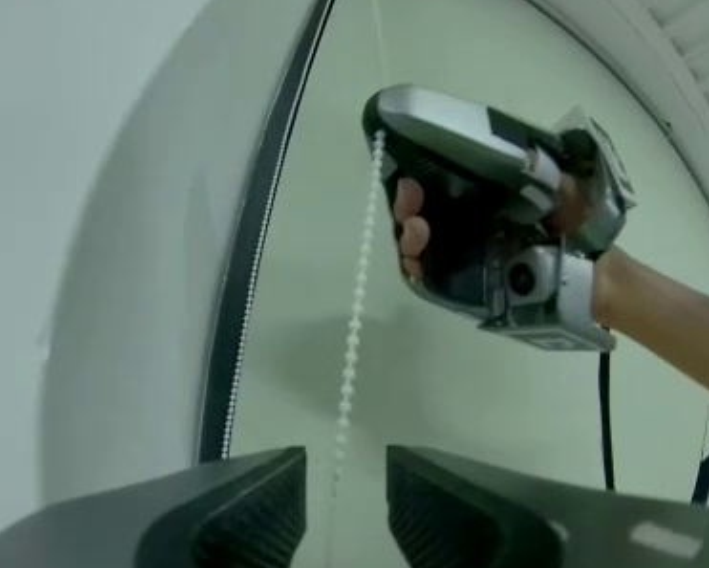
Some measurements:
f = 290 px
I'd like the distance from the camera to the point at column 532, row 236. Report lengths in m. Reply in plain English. The z-distance from the camera to the point at column 532, row 236 is 0.164 meters.
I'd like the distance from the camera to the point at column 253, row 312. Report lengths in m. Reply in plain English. The z-distance from the camera to the point at column 253, row 312 is 0.263 meters.
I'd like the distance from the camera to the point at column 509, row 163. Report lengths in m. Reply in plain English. The z-distance from the camera to the point at column 509, row 163 is 0.124 meters.
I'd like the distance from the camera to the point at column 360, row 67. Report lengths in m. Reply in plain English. The z-distance from the camera to the point at column 360, row 67 is 0.370 meters.
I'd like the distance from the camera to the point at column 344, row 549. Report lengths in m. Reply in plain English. The z-distance from the camera to the point at column 344, row 549 is 0.233 meters.
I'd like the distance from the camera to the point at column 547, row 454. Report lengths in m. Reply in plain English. The z-distance from the camera to the point at column 547, row 454 is 0.329 meters.
